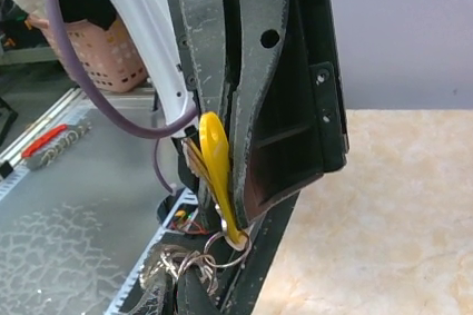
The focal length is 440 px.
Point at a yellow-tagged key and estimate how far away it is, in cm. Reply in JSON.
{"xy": [212, 136], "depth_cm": 14.1}
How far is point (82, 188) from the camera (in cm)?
72.3
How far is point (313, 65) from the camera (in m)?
0.19
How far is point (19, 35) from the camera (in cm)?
317.4
